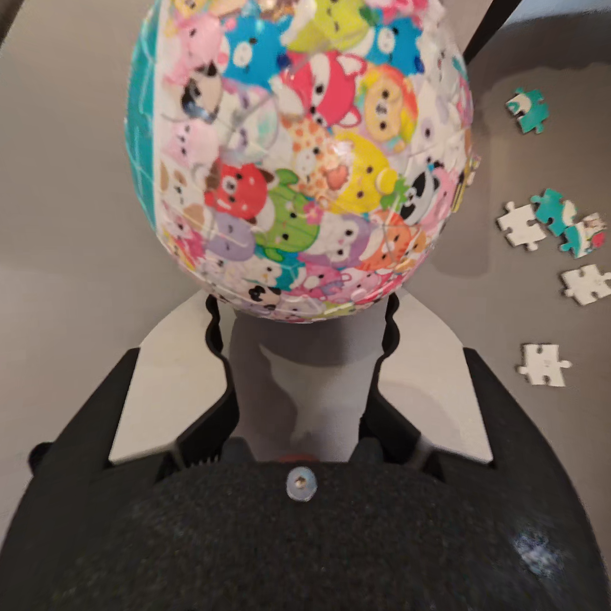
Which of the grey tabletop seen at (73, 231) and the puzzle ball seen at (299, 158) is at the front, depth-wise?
the puzzle ball
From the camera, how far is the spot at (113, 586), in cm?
3.8cm
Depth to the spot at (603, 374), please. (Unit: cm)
19.1cm
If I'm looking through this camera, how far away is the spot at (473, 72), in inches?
8.2in
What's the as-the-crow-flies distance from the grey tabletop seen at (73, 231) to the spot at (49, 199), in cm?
2.8cm
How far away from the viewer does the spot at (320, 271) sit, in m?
0.068m
